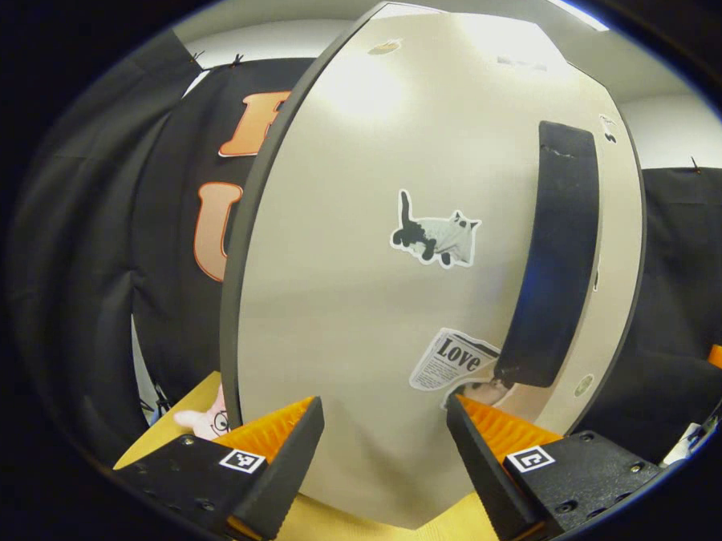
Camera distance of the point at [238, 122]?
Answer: Approximately 62.0 cm
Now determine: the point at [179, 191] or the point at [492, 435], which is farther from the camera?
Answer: The point at [179, 191]
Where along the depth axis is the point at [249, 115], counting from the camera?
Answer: Approximately 62.2 cm
